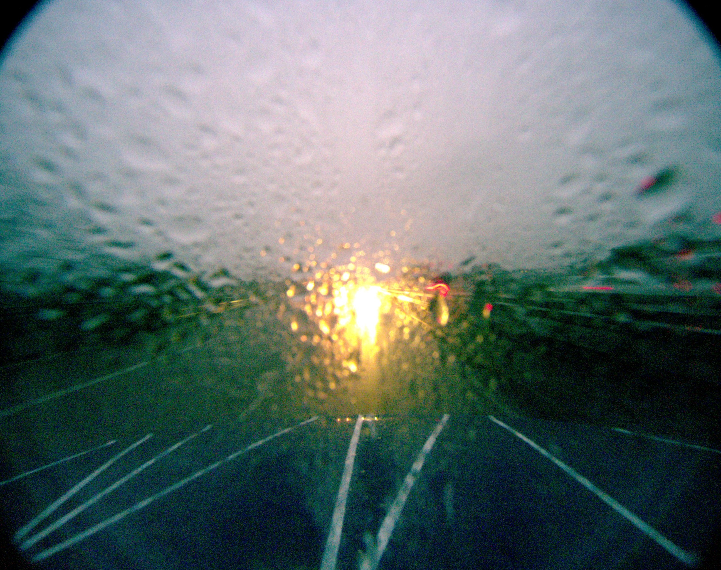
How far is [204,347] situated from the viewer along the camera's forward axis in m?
7.51

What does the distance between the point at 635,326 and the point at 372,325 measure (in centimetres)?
728

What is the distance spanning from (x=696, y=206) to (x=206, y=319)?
47.3 meters

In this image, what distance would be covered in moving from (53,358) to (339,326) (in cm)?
825

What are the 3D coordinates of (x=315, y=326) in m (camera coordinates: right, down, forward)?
(-1.96, 1.63, 10.59)

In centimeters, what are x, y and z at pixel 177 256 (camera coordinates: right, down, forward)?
(-1474, -248, 2025)

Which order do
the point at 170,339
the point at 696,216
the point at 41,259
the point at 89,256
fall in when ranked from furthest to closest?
the point at 696,216 > the point at 89,256 > the point at 41,259 > the point at 170,339

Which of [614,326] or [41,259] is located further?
[41,259]

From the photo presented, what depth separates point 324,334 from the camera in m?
8.94

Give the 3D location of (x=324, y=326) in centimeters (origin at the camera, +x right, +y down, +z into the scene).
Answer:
(-158, 161, 1066)

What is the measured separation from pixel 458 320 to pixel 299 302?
22.5 meters

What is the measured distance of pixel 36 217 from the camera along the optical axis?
532 inches

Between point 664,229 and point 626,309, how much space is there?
3886cm

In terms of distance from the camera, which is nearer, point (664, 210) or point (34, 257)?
point (34, 257)

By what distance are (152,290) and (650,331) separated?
86.8 ft

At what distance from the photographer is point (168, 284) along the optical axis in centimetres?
1998

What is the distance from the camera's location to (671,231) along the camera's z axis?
28.0 metres

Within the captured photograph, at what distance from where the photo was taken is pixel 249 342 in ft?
26.1

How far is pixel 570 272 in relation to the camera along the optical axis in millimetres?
43177

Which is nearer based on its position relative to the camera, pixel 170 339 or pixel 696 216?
pixel 170 339

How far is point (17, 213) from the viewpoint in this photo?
1431cm

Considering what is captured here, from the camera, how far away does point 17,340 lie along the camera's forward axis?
6415 mm

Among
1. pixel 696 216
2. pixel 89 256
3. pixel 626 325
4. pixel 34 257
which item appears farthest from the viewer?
pixel 696 216
